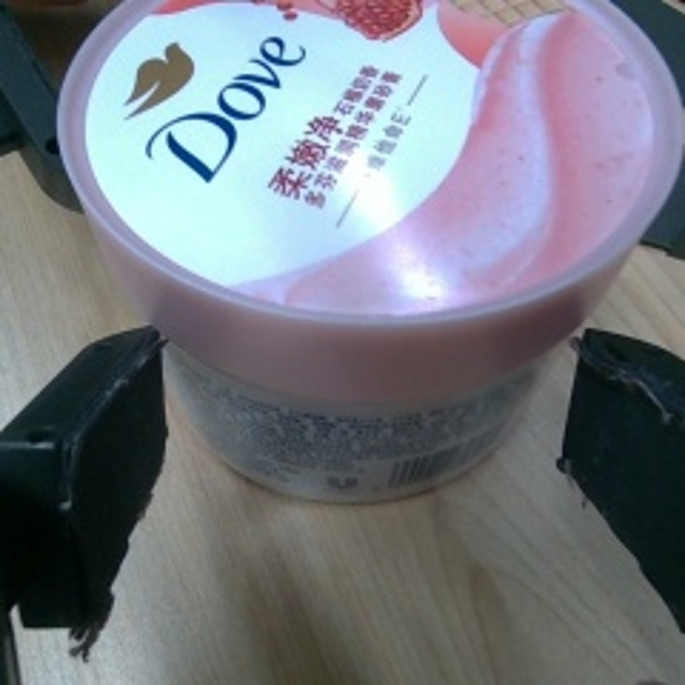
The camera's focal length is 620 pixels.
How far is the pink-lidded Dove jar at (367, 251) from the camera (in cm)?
8.6
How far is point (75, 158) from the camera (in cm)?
9.2
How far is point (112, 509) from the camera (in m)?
0.076
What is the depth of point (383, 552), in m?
0.127
